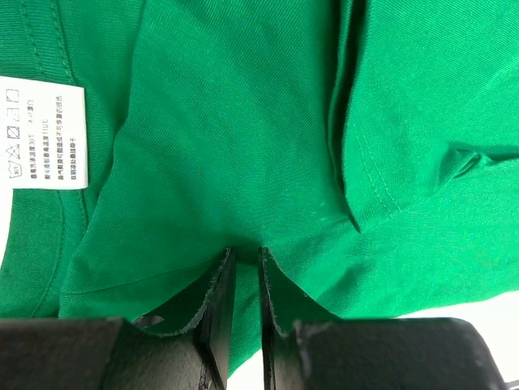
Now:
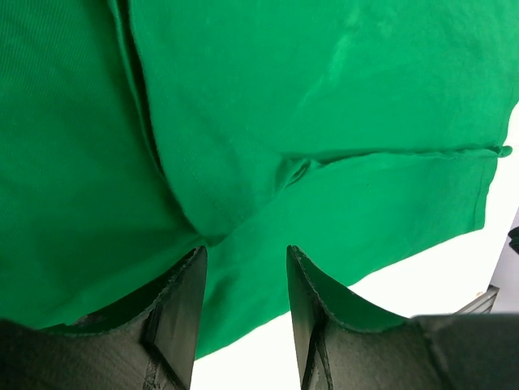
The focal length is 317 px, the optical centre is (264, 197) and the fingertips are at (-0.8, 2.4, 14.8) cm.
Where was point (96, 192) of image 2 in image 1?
[265, 159]
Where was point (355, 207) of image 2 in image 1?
[514, 215]
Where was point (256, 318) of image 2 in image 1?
[380, 313]
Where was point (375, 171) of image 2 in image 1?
out of view
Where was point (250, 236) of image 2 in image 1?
[394, 228]
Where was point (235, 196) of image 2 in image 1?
[396, 184]
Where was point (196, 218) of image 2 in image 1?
[354, 201]
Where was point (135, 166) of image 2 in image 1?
[308, 137]
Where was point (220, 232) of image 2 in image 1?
[374, 220]
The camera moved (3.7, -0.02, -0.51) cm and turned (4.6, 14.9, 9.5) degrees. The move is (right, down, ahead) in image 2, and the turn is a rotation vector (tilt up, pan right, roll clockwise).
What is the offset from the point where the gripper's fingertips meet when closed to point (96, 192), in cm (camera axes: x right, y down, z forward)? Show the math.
Match in image 1: (265, 159)
Lens distortion: small
Without the rotation = (265, 159) rotated by (-4.6, -14.9, -9.5) degrees = (177, 191)
Parallax in x = 177 - 96 = 81 px
Pixels from centre = 177 - 264 = -87 px
Depth = (focal length * move right - pixels from centre * move ahead) / parallax = (317 * 3.7 - (-87) * (-0.51)) / 81 = (1172.9 - 44.37) / 81 = 1128.53 / 81 = 13.9 cm
Right of the camera = (x - centre x) * depth / focal length = (96 - 264) * 13.9 / 317 = -7.4 cm
Down from the camera = (y - centre y) * depth / focal length = (192 - 197) * 13.9 / 317 = -0.2 cm
From the fingertips = (right, down, depth) - fingertips = (-7.4, -0.2, 13.9) - (-0.8, 2.4, 14.8) = (-6.6, -2.6, -0.9) cm
Between the fingers? no
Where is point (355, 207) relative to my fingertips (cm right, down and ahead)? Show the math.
Match in image 1: (514, 215)
Lens distortion: small
Without the rotation = (514, 215) rotated by (-4.6, -14.9, -9.5) degrees = (403, 207)
Parallax in x = 403 - 355 = 48 px
Pixels from centre = 403 - 264 = 139 px
Depth = (focal length * move right - pixels from centre * move ahead) / parallax = (317 * 3.7 - 139 * (-0.51)) / 48 = (1172.9 - (-70.89)) / 48 = 1243.79 / 48 = 25.9 cm
Right of the camera = (x - centre x) * depth / focal length = (355 - 264) * 25.9 / 317 = 7.4 cm
Down from the camera = (y - centre y) * depth / focal length = (207 - 197) * 25.9 / 317 = 0.8 cm
From the fingertips = (right, down, depth) - fingertips = (7.4, 0.8, 25.9) - (-0.8, 2.4, 14.8) = (8.2, -1.6, 11.1) cm
Between the fingers? no
